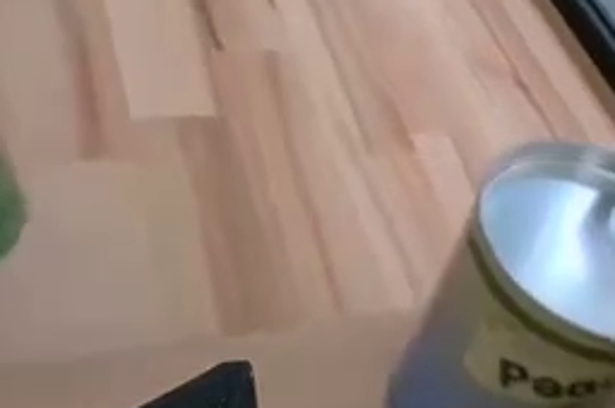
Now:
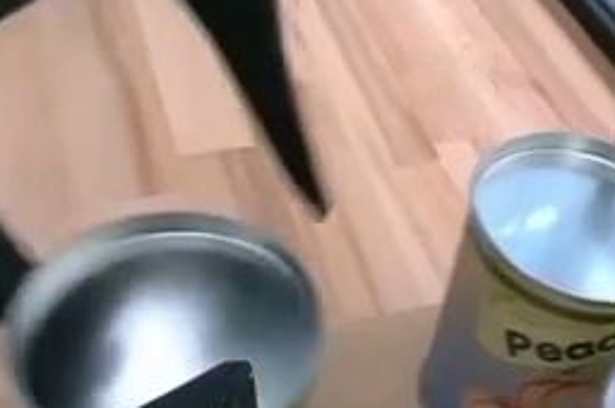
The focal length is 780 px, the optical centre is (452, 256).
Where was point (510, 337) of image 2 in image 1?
[505, 366]
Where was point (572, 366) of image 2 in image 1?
[569, 403]
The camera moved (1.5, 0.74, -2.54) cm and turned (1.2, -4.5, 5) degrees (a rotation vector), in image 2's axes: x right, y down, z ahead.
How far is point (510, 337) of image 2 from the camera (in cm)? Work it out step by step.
Same point in image 1: (505, 366)
Lens distortion: small
Corrected for the turn = (505, 366) rotated by (-1.2, 4.5, -5) degrees = (577, 376)
Parallax in x = 577 - 510 = 67 px
Pixels from centre = 577 - 452 = 125 px
Depth = (focal length · move right - pixels from centre · move ahead) / parallax = (780 · 1.5 - 125 · (-2.54)) / 67 = (1170 - (-317.5)) / 67 = 1487.5 / 67 = 22.2 cm
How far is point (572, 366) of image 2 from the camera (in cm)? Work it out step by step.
Same point in image 1: (569, 403)
Lens distortion: small
Corrected for the turn = (569, 403) rotated by (-1.2, 4.5, -5) degrees = (646, 409)
Parallax in x = 646 - 572 = 74 px
Pixels from centre = 646 - 452 = 194 px
Depth = (focal length · move right - pixels from centre · move ahead) / parallax = (780 · 1.5 - 194 · (-2.54)) / 74 = (1170 - (-492.76)) / 74 = 1662.76 / 74 = 22.5 cm
